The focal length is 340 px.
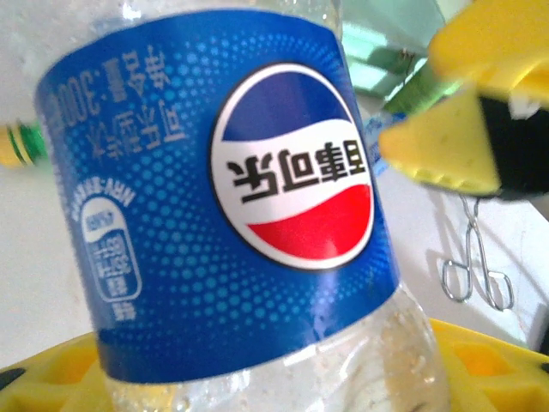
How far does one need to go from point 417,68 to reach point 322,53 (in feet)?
1.36

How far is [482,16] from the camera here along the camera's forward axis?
94mm

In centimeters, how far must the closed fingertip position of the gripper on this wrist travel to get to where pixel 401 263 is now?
31.1

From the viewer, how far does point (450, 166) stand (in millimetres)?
171

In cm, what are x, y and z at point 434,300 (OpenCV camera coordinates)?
(17.4, 10.4, 36.6)

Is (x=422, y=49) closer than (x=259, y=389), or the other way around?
(x=259, y=389)

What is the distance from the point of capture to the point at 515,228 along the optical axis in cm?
47.8

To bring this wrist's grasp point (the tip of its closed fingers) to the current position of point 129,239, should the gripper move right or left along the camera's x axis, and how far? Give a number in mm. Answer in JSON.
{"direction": "left", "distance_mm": 26}

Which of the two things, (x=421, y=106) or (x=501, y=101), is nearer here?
(x=501, y=101)

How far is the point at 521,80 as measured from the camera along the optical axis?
97 millimetres

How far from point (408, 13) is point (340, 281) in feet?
1.63

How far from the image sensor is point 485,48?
0.09m

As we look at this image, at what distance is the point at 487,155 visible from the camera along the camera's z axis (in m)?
0.17

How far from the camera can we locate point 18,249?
240 millimetres

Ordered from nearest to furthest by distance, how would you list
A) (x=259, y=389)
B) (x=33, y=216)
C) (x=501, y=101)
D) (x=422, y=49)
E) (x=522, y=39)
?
(x=259, y=389), (x=522, y=39), (x=501, y=101), (x=33, y=216), (x=422, y=49)

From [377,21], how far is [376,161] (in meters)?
0.19

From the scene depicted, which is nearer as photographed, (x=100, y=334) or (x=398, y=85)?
(x=100, y=334)

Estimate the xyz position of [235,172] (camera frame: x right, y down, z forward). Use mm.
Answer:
(-6, -5, 55)

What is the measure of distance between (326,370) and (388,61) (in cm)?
42.8

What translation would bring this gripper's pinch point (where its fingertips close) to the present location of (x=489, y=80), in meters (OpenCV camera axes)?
(0.062, -0.072, 0.005)

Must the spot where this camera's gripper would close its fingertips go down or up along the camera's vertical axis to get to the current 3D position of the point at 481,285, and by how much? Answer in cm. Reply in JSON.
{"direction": "down", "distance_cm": 6.1}

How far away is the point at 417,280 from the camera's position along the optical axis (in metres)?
0.37

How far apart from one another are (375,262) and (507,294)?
45.0 centimetres

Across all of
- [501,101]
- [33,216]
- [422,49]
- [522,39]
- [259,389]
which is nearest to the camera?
[259,389]

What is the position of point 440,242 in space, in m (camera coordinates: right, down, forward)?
(0.201, 0.045, 0.407)

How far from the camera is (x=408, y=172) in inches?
7.06

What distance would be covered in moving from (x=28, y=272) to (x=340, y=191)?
0.854 feet
